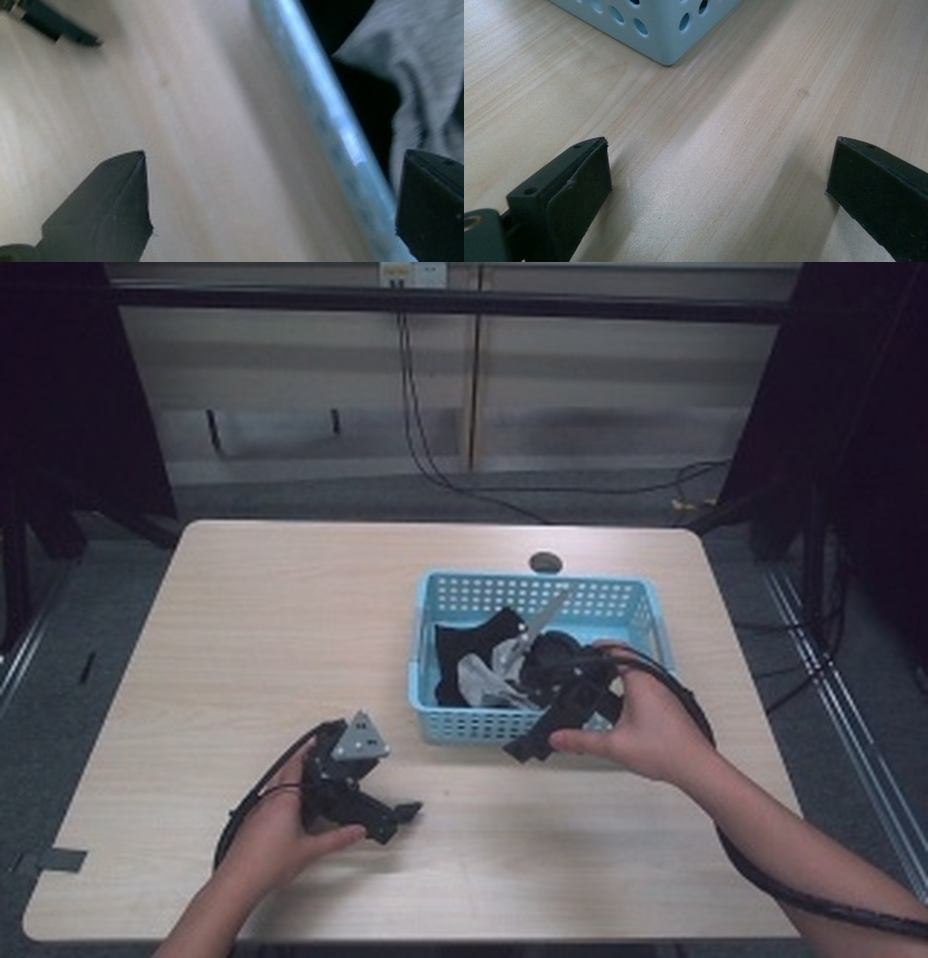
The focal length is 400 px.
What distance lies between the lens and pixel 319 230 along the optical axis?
7.80 inches

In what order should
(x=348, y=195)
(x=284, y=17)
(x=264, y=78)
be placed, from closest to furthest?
(x=284, y=17) < (x=348, y=195) < (x=264, y=78)

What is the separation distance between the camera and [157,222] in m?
0.206

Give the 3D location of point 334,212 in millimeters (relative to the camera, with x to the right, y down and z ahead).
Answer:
(52, 41, 199)

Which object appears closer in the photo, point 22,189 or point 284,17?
point 284,17

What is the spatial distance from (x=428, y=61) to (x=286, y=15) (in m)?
0.075

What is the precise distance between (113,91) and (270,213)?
10.7cm

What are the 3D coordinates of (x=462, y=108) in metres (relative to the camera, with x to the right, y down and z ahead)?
(0.105, -0.010, 0.177)

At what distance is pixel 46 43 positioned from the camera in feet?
0.737

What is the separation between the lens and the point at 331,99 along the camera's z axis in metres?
0.125

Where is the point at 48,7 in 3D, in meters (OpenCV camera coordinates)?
(-0.088, -0.059, 0.193)

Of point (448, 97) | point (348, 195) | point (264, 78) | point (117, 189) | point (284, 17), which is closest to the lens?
point (117, 189)

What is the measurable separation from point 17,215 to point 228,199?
0.114 metres

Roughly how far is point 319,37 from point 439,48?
0.051 meters

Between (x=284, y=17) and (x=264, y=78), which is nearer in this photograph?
(x=284, y=17)

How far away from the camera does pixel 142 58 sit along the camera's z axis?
22.0 centimetres

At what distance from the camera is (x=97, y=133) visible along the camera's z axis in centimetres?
21.6

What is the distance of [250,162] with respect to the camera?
20.7cm

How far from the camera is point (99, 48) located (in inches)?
8.75

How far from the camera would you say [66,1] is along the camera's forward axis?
8.99 inches

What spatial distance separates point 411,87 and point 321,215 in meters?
0.076

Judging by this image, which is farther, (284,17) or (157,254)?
(157,254)
